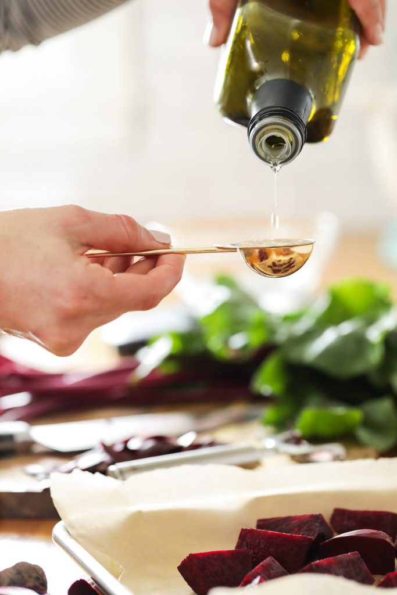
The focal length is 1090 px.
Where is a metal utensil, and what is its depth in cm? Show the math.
Pixel: (237, 454)
Edge pixels: (108, 469), (342, 445)
Size in the image = √((342 − 108)² + (469 − 445)²) = 235 px
True size ≈ 16.4 cm
Distance = focal length × true size ÷ size in the image = 1090 × 16.4 ÷ 235 = 76.1 cm
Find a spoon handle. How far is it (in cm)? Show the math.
Pixel: (163, 251)
Edge pixels: (85, 254), (236, 248)
Size in the image = √((236 − 85)² + (254 − 248)²) = 151 px
True size ≈ 8.3 cm
Distance = focal length × true size ÷ size in the image = 1090 × 8.3 ÷ 151 = 59.9 cm
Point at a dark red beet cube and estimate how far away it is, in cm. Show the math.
Pixel: (299, 526)
Edge pixels: (256, 521), (331, 529)
Size in the image = √((331 − 256)² + (529 − 521)²) = 75 px
True size ≈ 4.3 cm
Distance = focal length × true size ÷ size in the image = 1090 × 4.3 ÷ 75 = 62.5 cm
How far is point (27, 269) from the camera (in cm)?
55.4
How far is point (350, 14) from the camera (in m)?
0.73
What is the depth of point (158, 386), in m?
1.00
